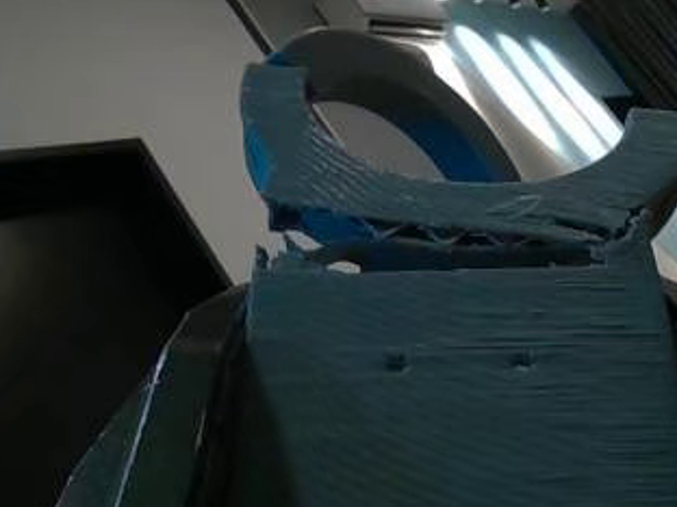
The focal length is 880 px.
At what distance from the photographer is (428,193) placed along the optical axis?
10.0cm

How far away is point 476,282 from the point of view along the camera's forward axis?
9.3 centimetres

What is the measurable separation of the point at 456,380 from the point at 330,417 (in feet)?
0.042

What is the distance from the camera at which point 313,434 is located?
8.6 cm

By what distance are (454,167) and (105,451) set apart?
69 millimetres

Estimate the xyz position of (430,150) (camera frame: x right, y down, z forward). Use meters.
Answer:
(0.014, -0.015, 0.129)

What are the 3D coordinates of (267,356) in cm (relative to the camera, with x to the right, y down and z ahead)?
(-0.7, 1.0, 9.0)

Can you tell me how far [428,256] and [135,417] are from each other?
3.6cm

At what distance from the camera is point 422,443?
8.5 cm

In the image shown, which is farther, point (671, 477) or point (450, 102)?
point (450, 102)

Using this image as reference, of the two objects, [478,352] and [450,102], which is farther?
[450,102]

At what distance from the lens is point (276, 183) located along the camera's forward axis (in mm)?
102

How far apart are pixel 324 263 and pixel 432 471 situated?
2.8cm

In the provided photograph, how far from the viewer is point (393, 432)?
85 mm

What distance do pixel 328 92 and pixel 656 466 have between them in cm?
6.8

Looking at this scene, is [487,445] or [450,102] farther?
[450,102]

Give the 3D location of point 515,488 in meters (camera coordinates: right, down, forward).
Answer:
(0.016, 0.021, 0.082)

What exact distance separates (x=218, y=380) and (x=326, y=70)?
0.055 metres

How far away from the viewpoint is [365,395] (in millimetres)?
88

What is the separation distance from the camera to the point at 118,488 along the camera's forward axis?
0.073 metres

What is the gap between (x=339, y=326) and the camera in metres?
0.092
